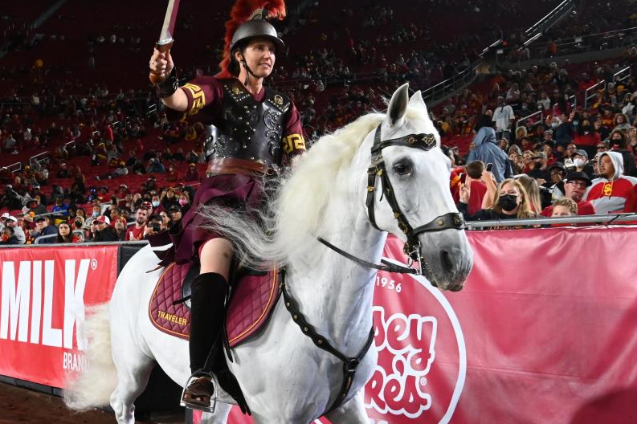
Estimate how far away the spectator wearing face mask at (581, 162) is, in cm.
735.5
